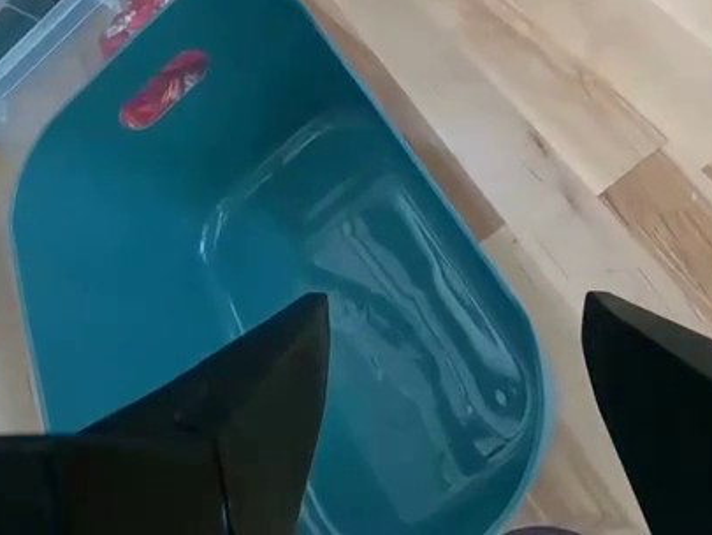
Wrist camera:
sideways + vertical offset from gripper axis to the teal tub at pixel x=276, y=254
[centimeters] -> 9.5 centimetres to the left, 9.1 centimetres down.
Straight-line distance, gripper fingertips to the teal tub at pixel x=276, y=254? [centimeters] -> 26.7 centimetres.
